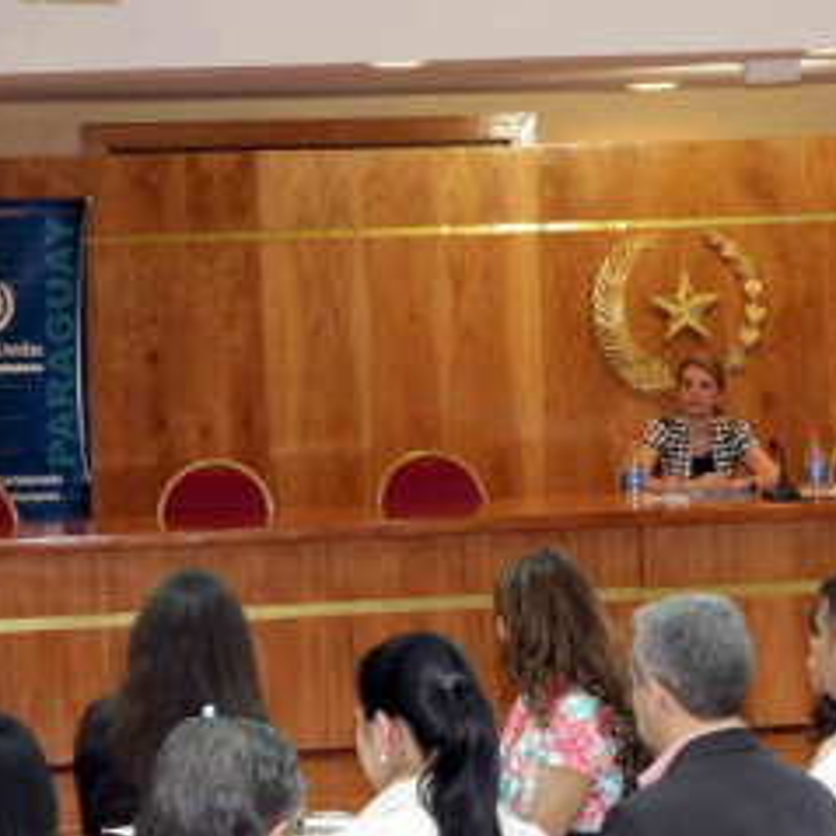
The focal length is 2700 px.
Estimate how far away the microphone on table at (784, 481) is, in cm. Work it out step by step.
Edges: (775, 438), (771, 501)
True size ≈ 22.2 cm
Size in the image = √((775 - 771)² + (501 - 438)²) = 63 px
Depth = focal length × true size / size in the image = 2700 × 22.2 / 63 = 951.4 cm
